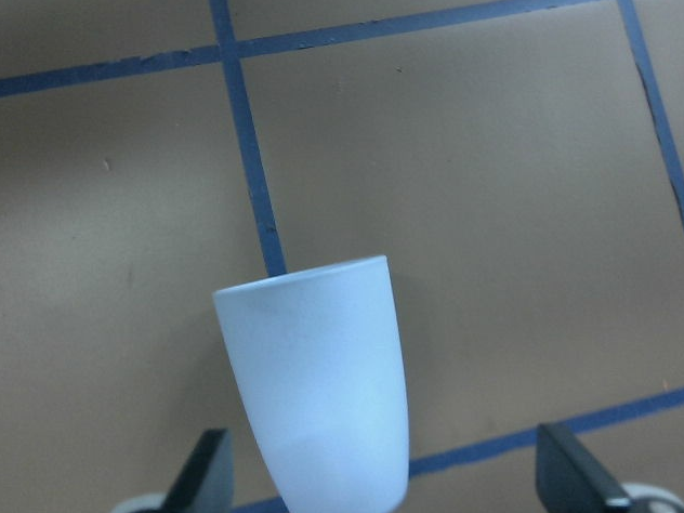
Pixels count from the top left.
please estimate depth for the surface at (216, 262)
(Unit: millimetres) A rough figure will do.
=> about 259 mm
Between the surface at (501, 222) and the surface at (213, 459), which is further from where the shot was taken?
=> the surface at (501, 222)
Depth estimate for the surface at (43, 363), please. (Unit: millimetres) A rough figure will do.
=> about 246 mm
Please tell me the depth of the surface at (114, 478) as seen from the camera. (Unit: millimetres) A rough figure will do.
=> about 244 mm
